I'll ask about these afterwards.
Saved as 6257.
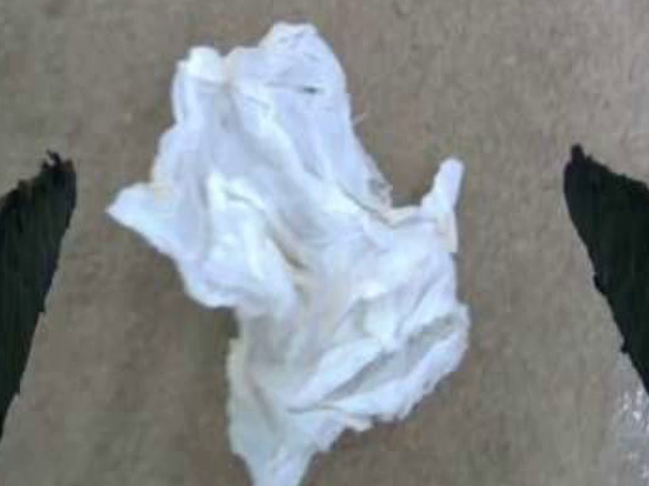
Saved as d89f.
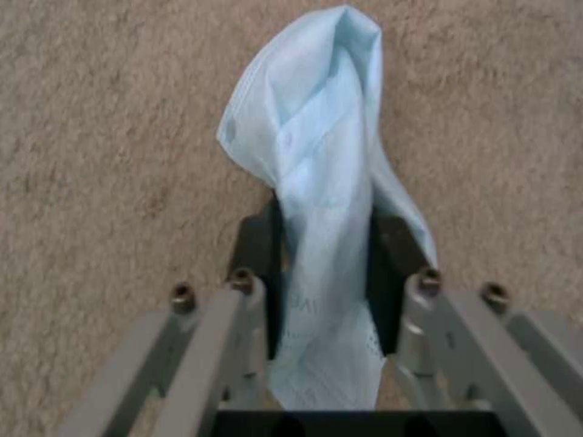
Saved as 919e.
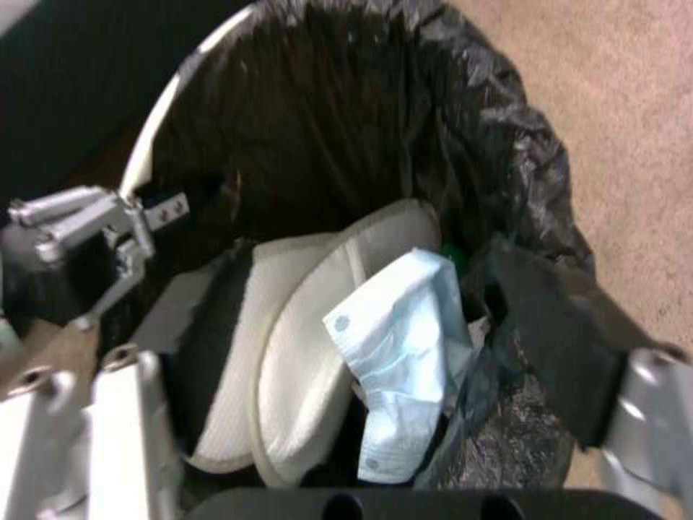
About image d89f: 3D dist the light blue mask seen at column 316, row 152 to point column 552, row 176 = 11.5 centimeters
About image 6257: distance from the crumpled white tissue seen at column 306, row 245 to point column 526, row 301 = 8.7 centimeters
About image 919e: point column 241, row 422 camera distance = 23.3 centimeters
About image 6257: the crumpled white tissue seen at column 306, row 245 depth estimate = 19.0 centimeters
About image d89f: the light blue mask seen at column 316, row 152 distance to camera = 10.7 centimeters
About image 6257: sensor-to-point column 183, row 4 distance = 21.0 centimeters
